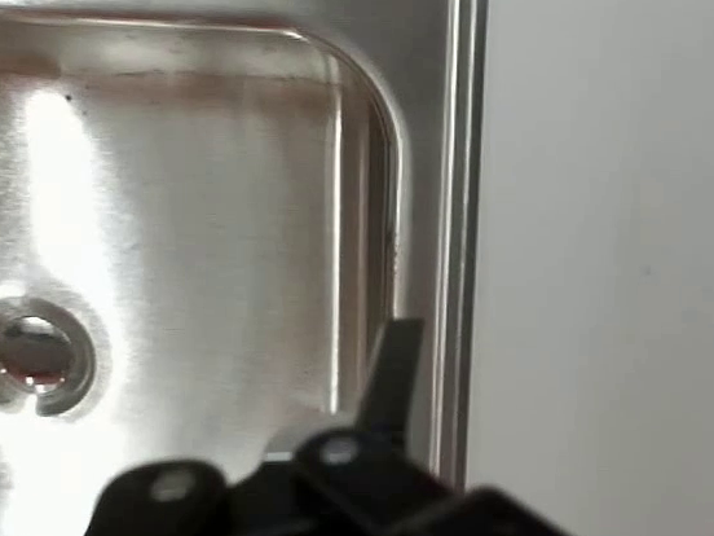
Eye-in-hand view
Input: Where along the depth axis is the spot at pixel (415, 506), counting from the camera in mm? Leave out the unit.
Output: 102
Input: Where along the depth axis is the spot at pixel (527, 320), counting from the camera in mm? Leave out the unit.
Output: 376
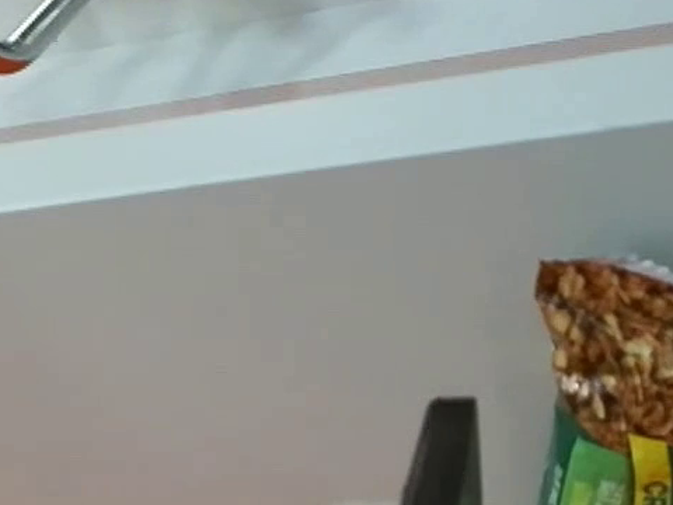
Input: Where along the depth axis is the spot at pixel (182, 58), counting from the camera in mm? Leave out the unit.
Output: 761
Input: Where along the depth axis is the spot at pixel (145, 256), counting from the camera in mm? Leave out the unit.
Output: 224
